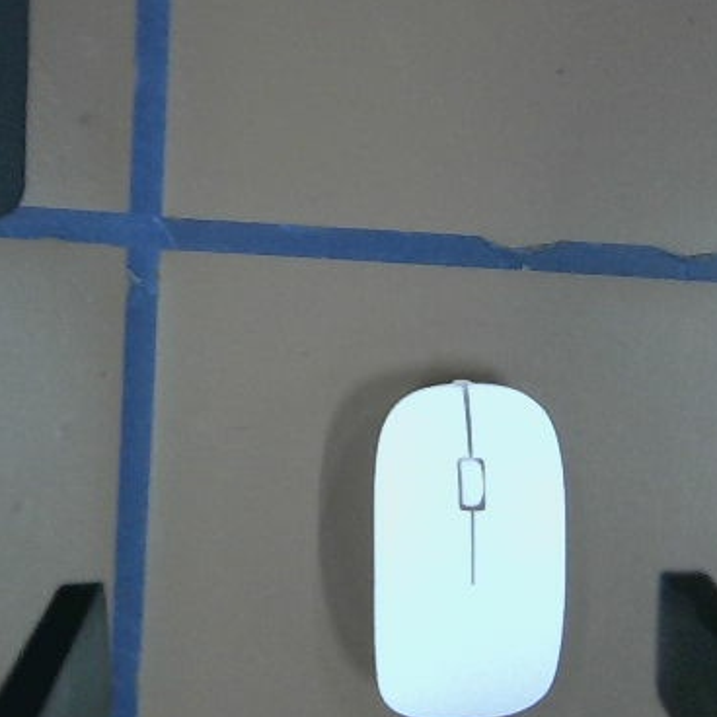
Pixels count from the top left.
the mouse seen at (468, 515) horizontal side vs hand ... right
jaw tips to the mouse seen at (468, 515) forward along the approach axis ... 10 cm
